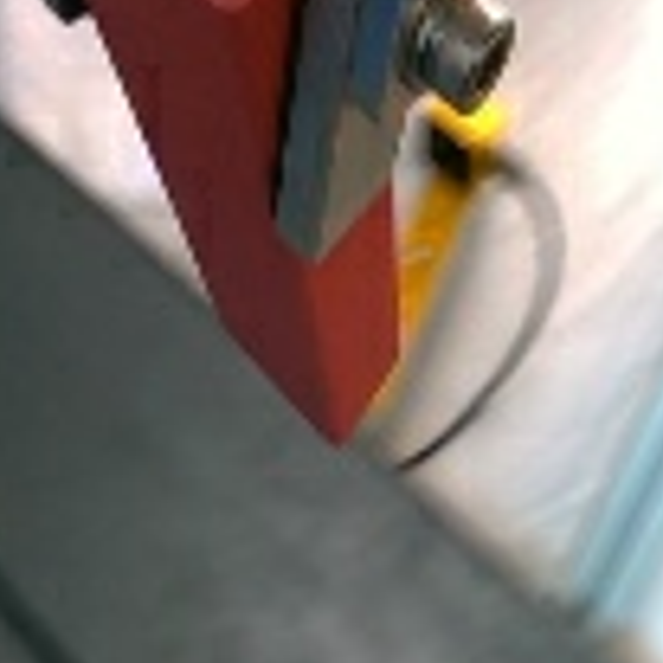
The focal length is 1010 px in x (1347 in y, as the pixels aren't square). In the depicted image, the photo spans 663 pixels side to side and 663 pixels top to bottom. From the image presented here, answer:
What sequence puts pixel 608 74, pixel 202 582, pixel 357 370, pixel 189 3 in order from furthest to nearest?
pixel 608 74, pixel 202 582, pixel 357 370, pixel 189 3

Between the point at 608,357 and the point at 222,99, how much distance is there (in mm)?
601

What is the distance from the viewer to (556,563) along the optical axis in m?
0.710

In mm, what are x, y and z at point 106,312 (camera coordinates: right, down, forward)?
(-157, -10, 691)

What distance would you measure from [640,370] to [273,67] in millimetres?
604

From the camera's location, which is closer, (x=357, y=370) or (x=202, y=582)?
(x=357, y=370)

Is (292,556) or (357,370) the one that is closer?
(357,370)

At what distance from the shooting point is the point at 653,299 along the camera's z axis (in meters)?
0.687

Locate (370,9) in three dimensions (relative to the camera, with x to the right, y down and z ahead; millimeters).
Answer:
(4, -26, 111)

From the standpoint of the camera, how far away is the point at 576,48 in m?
0.704

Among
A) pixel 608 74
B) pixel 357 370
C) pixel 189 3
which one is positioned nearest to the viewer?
pixel 189 3

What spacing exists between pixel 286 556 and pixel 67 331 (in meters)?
0.195

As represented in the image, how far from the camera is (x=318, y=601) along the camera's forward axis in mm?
613

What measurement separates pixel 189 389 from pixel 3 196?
19.5cm

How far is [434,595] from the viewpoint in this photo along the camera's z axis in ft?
2.025

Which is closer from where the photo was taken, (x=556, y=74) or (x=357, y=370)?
(x=357, y=370)

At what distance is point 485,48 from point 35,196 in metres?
0.664

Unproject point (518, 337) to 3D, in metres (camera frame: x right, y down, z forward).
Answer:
(0.123, 0.003, 0.718)

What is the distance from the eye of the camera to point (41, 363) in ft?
2.209

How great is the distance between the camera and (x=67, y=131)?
0.839m

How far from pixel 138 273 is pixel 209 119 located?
0.579m

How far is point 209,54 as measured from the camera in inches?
4.78

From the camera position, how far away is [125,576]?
2.017 ft
